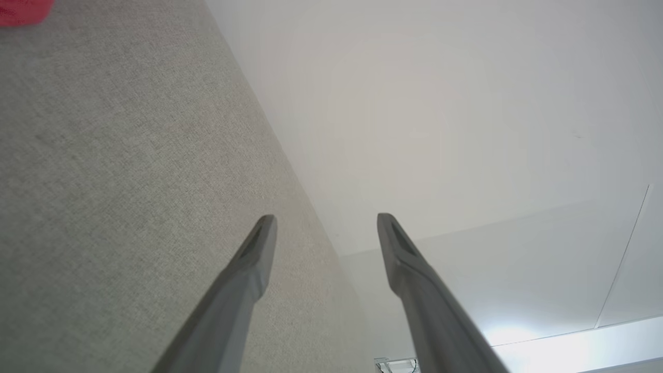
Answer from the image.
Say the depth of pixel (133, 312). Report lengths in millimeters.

It's roughly 142 millimeters from the lens.

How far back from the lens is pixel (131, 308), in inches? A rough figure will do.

I'd say 6 inches.

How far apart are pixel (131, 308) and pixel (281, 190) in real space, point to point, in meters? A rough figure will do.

0.21 meters or so.

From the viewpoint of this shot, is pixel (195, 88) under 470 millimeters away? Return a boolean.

True

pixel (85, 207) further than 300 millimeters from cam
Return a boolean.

False

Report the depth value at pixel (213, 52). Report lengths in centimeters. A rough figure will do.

Its depth is about 29 centimeters.

